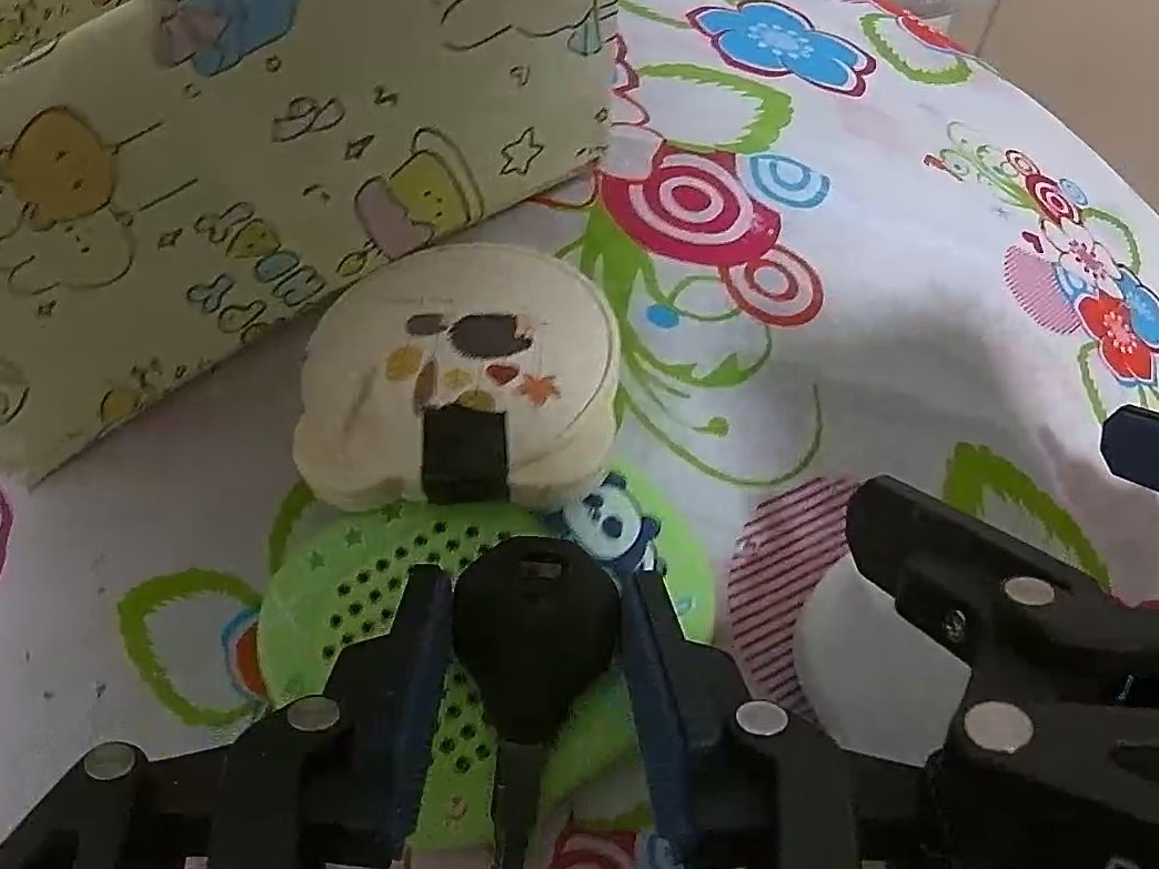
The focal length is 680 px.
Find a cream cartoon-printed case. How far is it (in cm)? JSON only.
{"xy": [461, 367], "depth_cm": 14.9}
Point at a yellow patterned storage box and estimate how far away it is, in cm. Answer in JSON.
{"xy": [189, 123], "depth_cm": 10.7}
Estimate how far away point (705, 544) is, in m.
0.14
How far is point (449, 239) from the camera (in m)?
0.19
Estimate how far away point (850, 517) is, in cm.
11.1
